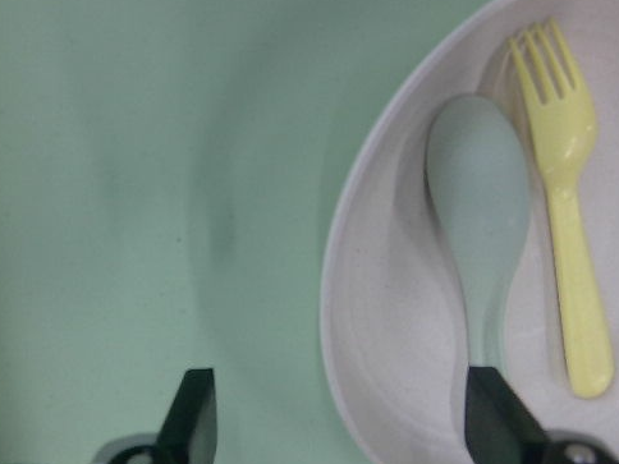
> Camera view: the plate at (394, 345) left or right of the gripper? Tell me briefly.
To center on the plate at (394, 345), the arm must translate right.
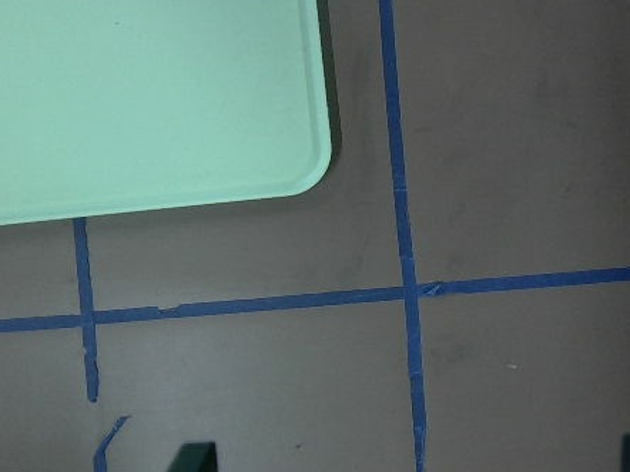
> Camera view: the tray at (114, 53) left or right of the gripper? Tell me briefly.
To center on the tray at (114, 53), the arm must translate left.
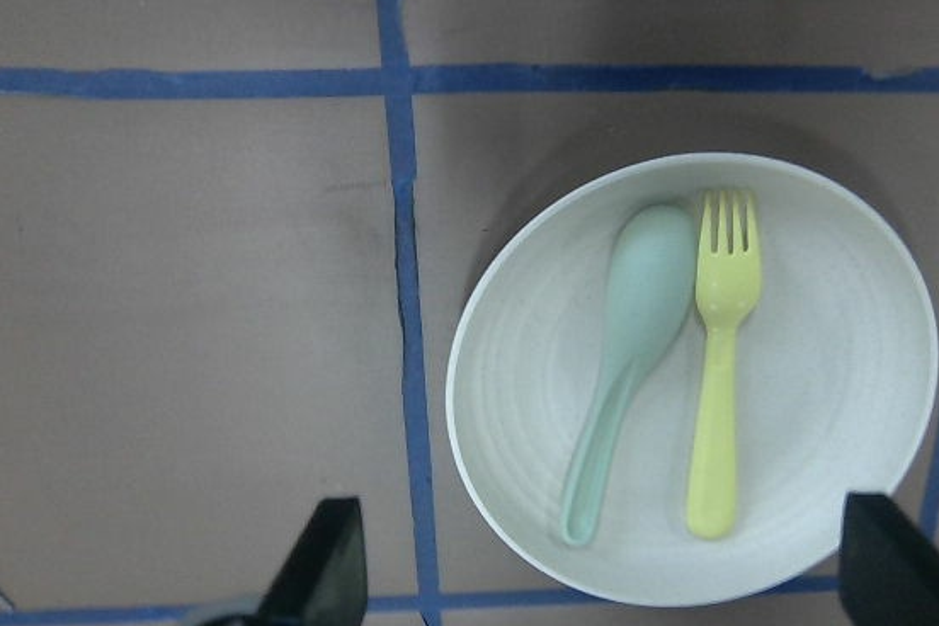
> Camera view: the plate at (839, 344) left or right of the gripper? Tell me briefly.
To center on the plate at (839, 344), the arm must translate right.
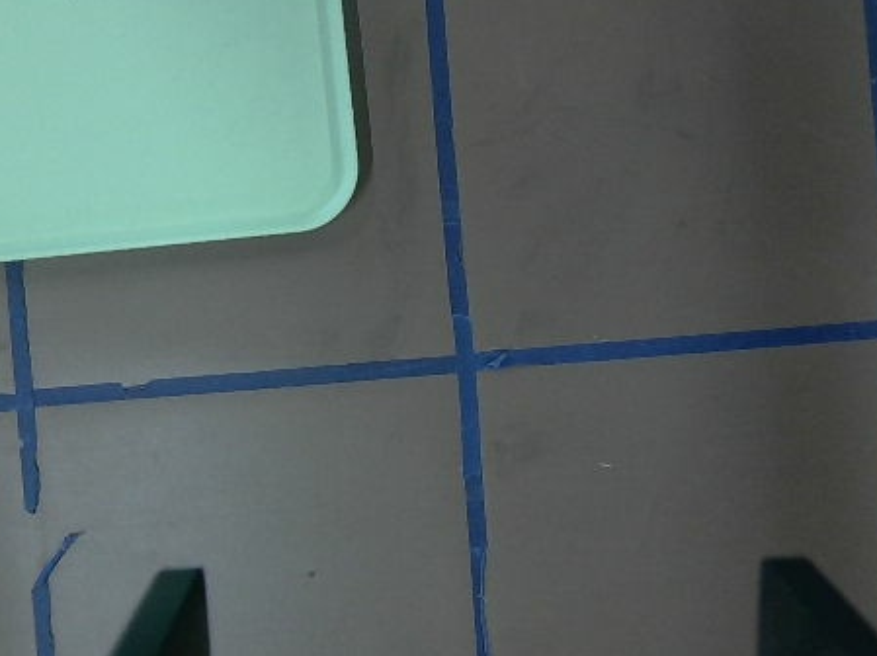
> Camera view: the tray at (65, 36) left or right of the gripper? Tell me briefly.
To center on the tray at (65, 36), the arm must translate left.
